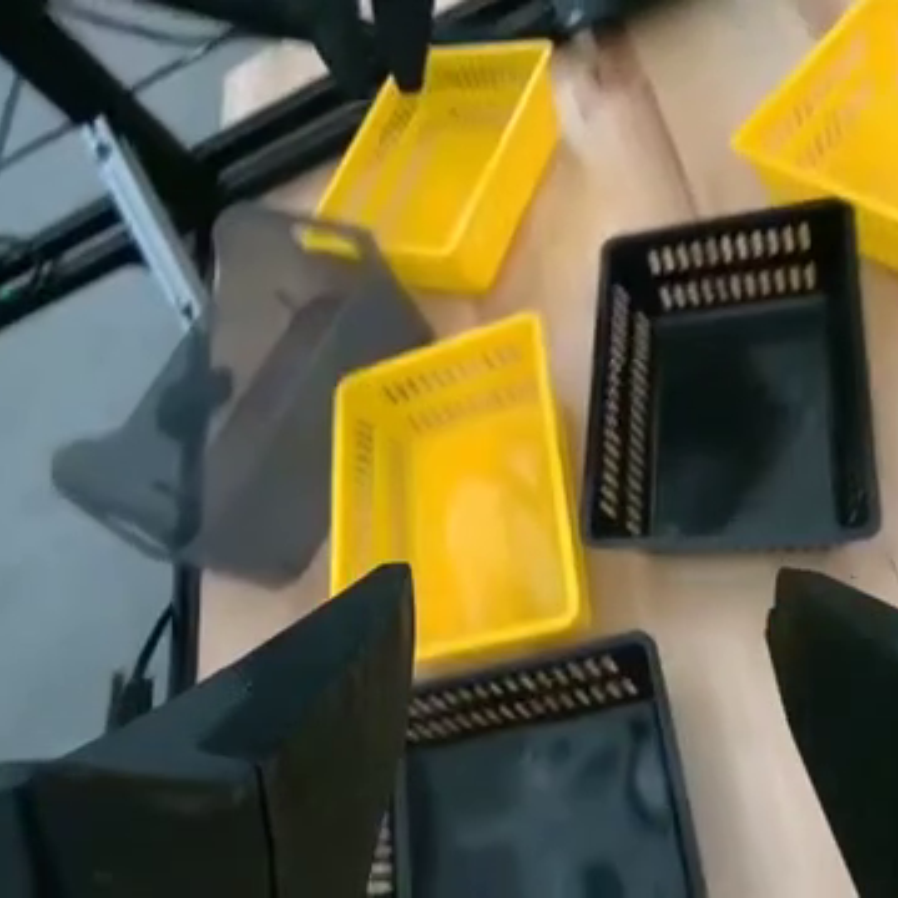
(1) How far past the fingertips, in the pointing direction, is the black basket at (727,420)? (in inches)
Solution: 10.6
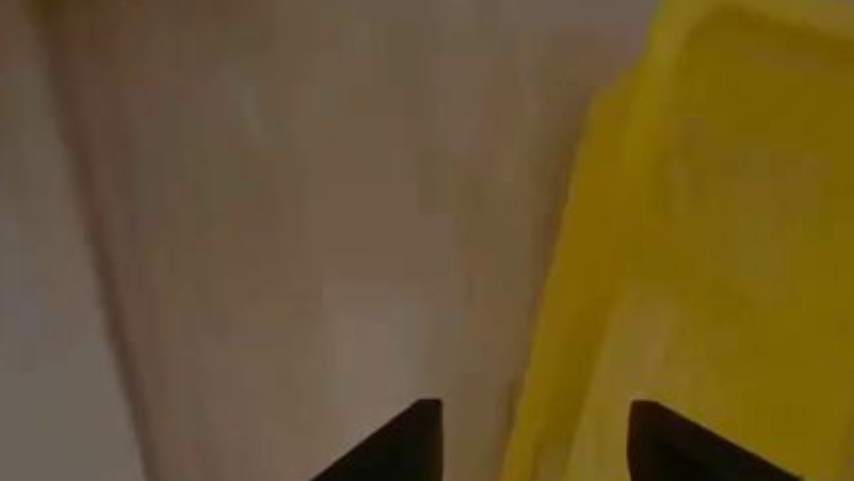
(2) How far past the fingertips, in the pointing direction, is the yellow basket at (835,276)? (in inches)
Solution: 2.1
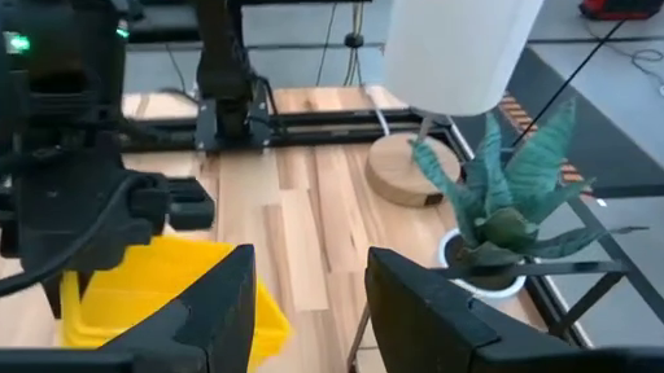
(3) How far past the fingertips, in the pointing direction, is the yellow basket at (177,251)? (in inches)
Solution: 9.0
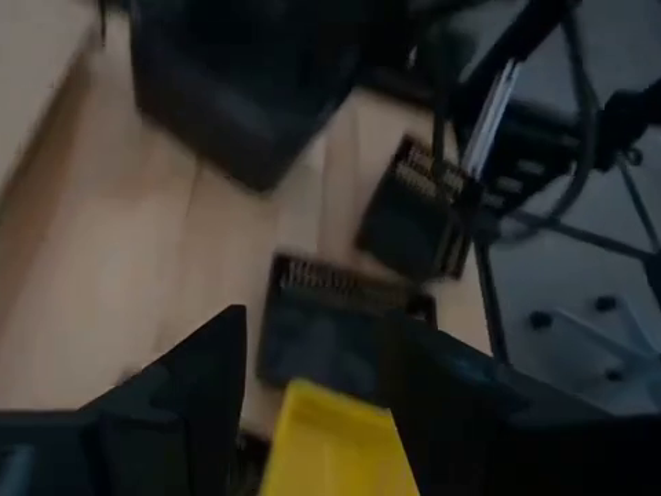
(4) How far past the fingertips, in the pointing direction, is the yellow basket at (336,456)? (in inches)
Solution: 7.3
